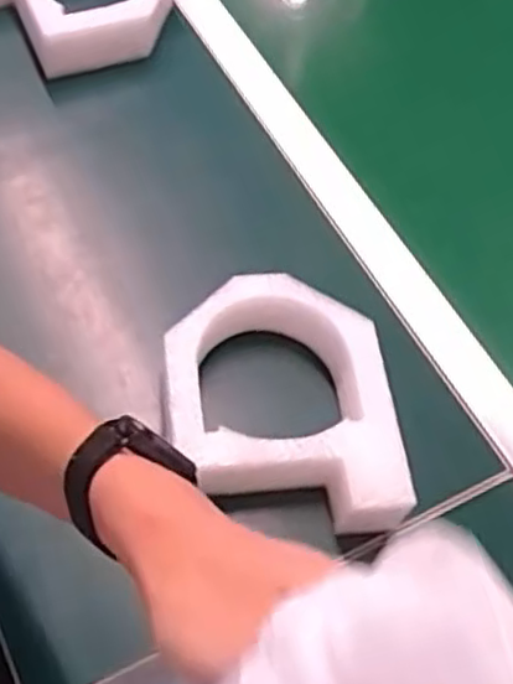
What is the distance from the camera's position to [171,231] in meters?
0.696

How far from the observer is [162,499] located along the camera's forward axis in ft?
0.977

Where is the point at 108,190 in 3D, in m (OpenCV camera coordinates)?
(-0.122, -0.125, 0.685)

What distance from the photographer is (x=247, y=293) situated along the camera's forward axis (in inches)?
22.74

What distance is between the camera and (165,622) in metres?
0.269

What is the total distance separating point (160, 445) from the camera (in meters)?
0.333

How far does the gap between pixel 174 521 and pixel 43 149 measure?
0.458 meters

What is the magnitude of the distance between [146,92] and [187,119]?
0.041 m

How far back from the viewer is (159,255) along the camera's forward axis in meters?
0.689

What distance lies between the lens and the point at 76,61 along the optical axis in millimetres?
709

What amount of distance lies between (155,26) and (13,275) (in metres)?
0.259

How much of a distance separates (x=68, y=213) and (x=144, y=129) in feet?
0.321

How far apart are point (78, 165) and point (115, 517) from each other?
0.441 metres

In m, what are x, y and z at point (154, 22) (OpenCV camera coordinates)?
(-0.088, -0.274, 0.708)

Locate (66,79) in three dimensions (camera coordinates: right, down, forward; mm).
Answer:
(-164, -226, 709)

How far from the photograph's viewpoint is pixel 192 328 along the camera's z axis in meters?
0.553

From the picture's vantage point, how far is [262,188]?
27.96 inches
